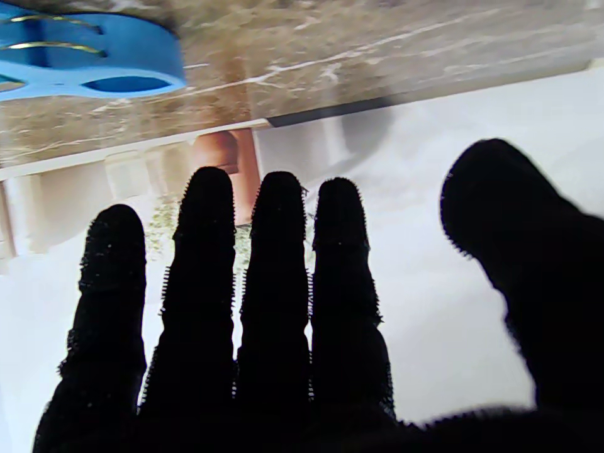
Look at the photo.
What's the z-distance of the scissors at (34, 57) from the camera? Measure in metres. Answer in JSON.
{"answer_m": 0.143}
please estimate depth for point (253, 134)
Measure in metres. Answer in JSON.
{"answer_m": 0.575}
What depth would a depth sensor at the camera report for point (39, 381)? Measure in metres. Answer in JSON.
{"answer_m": 0.648}
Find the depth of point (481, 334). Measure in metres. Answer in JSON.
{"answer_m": 0.604}
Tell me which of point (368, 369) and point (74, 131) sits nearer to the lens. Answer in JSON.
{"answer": "point (368, 369)"}
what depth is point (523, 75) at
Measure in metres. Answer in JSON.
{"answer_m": 0.515}
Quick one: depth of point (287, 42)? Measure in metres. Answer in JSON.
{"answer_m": 0.238}
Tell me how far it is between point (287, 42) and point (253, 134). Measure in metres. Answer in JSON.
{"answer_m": 0.346}
